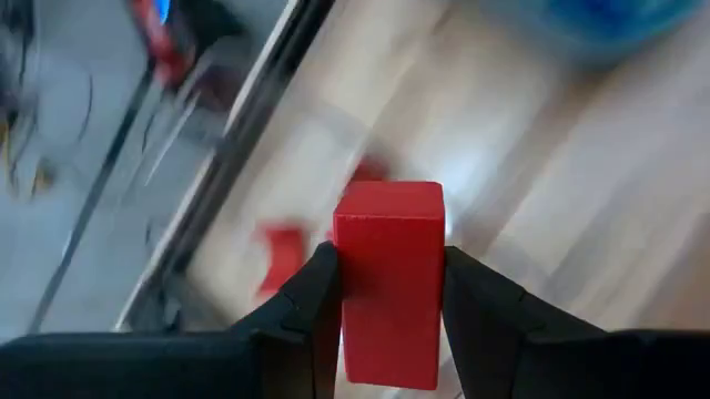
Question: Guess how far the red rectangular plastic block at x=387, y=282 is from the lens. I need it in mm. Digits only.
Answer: 94

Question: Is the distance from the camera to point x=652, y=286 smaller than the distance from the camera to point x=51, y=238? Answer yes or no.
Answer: yes

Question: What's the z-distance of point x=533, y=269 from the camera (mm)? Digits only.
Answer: 253

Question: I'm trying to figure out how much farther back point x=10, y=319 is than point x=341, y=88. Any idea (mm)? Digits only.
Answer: 165

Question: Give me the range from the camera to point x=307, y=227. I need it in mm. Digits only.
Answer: 317

